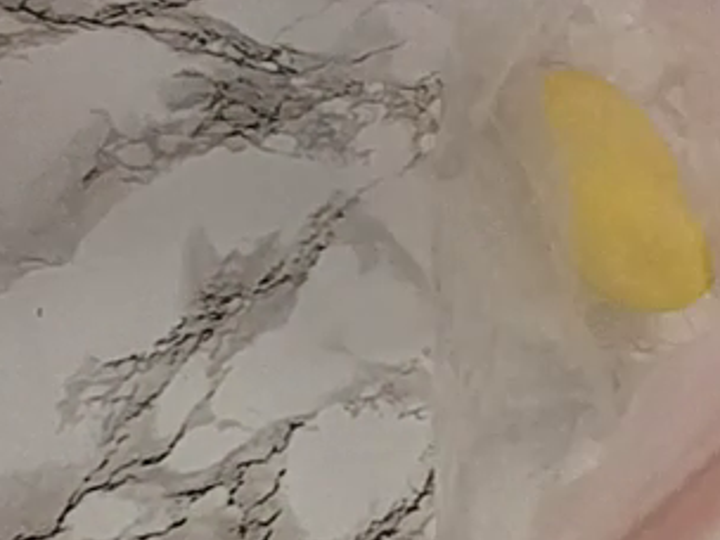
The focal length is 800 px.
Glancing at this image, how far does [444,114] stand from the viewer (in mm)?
325

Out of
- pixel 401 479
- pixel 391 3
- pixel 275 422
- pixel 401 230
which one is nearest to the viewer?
pixel 275 422

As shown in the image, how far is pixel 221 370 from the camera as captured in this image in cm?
24.4

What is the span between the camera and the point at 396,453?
0.908ft

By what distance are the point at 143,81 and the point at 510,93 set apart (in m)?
0.17

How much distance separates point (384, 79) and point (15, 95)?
14.5cm

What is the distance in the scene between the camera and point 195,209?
249 mm

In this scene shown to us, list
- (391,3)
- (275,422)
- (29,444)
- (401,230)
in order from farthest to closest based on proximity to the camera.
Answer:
(391,3), (401,230), (275,422), (29,444)

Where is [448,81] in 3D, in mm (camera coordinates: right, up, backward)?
(37, 80, -330)

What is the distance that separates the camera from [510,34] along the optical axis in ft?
1.15

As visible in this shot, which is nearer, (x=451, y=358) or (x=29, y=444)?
(x=29, y=444)

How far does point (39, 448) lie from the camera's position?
0.671 ft

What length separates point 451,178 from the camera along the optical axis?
0.32m

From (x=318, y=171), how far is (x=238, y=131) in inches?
1.31

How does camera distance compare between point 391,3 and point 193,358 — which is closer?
point 193,358

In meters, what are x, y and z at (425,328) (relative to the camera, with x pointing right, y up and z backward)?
(0.024, -0.022, -0.296)

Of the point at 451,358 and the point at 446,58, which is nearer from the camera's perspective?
the point at 451,358

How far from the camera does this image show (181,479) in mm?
227

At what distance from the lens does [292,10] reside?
0.29 m

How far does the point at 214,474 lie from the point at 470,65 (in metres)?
0.21

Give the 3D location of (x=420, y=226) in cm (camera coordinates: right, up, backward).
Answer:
(2.3, 1.7, -30.5)

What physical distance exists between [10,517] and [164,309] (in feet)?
0.25

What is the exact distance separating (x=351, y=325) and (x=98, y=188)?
0.10 metres
